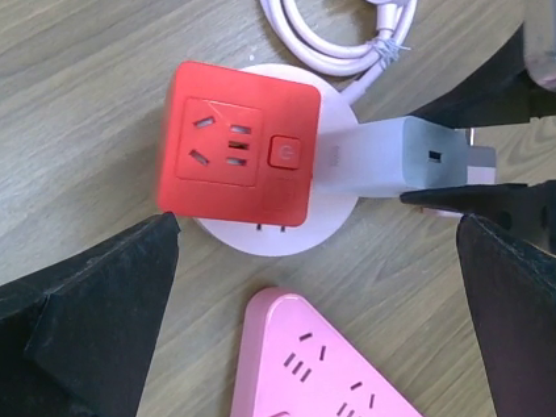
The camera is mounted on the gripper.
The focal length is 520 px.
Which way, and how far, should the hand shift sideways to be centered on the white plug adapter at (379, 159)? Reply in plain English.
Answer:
From here, 2.5 cm to the right.
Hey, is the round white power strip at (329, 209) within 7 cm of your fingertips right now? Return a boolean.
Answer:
False
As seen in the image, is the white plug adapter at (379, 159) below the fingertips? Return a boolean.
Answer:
False.
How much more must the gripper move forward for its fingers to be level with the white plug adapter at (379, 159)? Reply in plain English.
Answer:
Looks like 6.6 cm.
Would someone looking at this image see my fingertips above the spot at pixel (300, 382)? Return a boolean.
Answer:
True.
